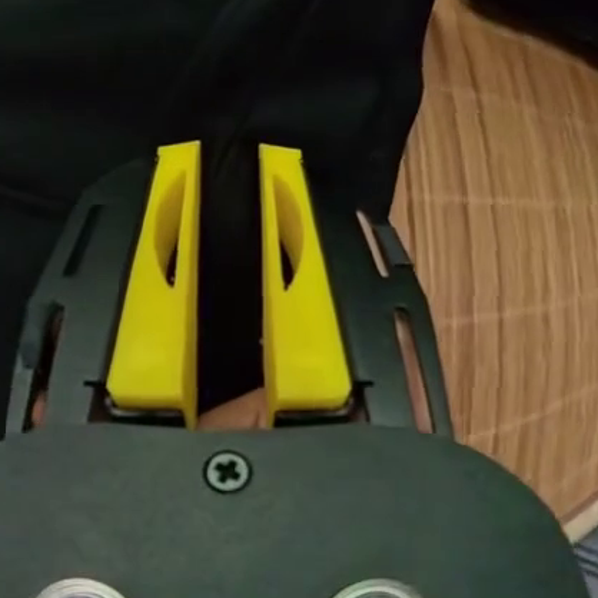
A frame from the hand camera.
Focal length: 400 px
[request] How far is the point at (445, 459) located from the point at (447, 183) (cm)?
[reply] It's about 18.6 cm.
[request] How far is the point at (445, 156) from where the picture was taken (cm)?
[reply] Its depth is about 21.0 cm.
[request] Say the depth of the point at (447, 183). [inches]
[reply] The camera is 8.3 in from the point at (447, 183).
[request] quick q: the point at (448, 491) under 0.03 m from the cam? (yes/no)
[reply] No.
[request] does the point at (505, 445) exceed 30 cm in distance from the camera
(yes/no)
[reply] No.
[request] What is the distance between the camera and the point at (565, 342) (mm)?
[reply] It's roughly 248 mm from the lens.
